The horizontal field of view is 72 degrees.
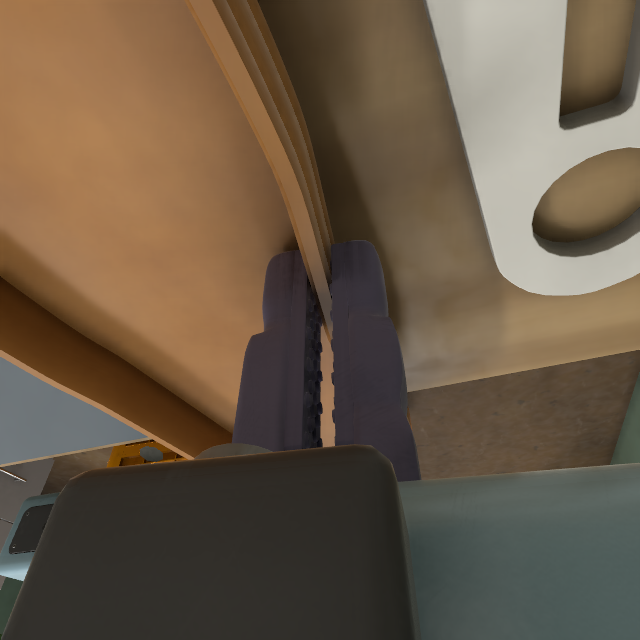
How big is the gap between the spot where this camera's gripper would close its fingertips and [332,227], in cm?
3.7

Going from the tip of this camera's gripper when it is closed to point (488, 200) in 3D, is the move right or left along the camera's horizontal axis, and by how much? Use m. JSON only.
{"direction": "right", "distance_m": 0.051}

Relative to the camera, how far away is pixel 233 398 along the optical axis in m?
0.172

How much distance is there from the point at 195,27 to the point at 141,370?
0.114 metres

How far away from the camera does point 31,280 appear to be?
12.6 cm

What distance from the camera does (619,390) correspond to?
1686 mm

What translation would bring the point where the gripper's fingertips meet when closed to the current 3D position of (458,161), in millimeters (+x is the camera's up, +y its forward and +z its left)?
(34, 14, -42)

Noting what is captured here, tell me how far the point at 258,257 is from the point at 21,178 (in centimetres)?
5.7

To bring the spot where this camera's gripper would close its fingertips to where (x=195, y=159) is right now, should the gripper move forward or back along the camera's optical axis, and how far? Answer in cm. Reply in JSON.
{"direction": "back", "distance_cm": 2.0}

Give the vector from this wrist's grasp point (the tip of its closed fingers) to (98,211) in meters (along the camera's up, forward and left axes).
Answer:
(0.013, -0.010, 0.054)

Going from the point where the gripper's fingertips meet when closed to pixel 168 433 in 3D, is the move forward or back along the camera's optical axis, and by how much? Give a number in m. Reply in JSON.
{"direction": "forward", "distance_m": 0.043}

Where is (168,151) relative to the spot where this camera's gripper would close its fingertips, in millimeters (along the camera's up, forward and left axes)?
(23, -22, 32)

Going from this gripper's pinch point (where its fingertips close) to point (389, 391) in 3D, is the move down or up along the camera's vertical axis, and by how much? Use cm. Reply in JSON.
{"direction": "down", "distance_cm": 2.6}

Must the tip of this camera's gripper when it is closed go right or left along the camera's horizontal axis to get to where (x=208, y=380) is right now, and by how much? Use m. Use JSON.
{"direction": "left", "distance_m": 0.041}

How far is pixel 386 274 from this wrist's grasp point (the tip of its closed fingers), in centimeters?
5.4

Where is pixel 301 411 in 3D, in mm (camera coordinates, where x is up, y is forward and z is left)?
(-17, 81, 3)

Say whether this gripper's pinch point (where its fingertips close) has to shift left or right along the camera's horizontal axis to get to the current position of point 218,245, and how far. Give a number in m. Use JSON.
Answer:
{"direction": "left", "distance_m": 0.026}

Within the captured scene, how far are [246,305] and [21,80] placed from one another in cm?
7.3

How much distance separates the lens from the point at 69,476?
7.527 ft

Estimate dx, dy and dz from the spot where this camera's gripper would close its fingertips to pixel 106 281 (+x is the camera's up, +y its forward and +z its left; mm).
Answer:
(-2, 8, 60)
